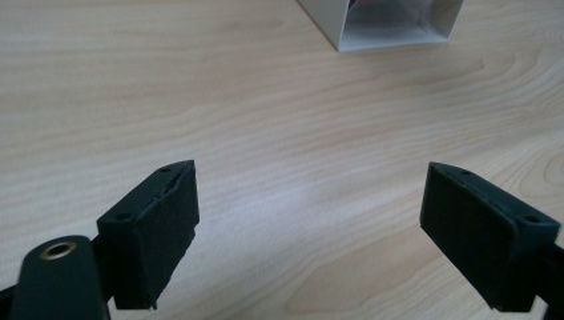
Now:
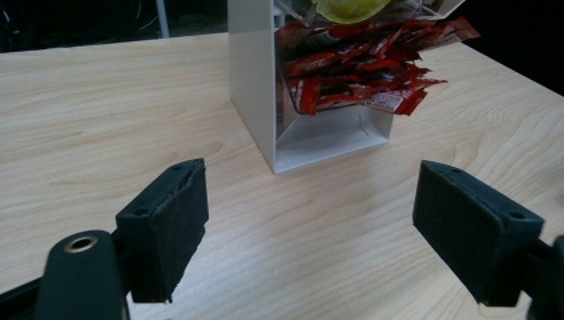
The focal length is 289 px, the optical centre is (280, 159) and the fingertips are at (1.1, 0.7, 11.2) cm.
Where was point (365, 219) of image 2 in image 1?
[430, 98]
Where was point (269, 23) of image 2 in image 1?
out of view
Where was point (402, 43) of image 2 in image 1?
out of view
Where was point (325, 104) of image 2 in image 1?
out of view
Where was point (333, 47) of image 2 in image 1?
out of view
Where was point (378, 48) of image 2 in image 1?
out of view
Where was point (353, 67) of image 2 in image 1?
out of view
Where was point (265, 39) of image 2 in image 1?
out of view
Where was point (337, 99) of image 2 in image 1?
out of view
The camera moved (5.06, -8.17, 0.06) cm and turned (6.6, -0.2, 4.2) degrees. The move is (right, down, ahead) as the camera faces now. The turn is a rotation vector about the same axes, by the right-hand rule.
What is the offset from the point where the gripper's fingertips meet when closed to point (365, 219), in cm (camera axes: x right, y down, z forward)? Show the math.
In image 1: (430, 98)
Lens distortion: small
With the camera's turn undone = (430, 98) rotated by (-6.6, 0.2, -4.2) degrees = (425, 121)
Disparity in y = 121 - 219 = -98 px
Pixels from centre = 121 - 159 = -38 px
Depth = (focal length * move down - pixels from centre * move ahead) / disparity = (289 * (-8.17) - (-38) * 0.06) / (-98) = (-2361.13 - (-2.28)) / (-98) = -2358.85 / (-98) = 24.1 cm
Right of the camera = (x - centre x) * depth / focal length = (365 - 280) * 24.1 / 289 = 7.1 cm
Down from the camera = (y - centre y) * depth / focal length = (219 - 159) * 24.1 / 289 = 5.0 cm
From the fingertips = (right, down, depth) - fingertips = (7.1, 5.0, 24.1) - (1.1, 0.7, 11.2) = (6.0, 4.3, 12.9) cm
Between the fingers? no
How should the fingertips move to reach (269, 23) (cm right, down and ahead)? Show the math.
In image 1: out of view, so can't triangulate
Depth by eye ~ 19.6 cm
Right of the camera = (x - centre x) * depth / focal length = (269 - 280) * 19.6 / 289 = -0.7 cm
Down from the camera = (y - centre y) * depth / focal length = (23 - 159) * 19.6 / 289 = -9.2 cm
From the fingertips = (right, down, depth) - fingertips = (-0.7, -9.2, 19.6) - (1.1, 0.7, 11.2) = (-1.8, -9.9, 8.4) cm
Between the fingers? no
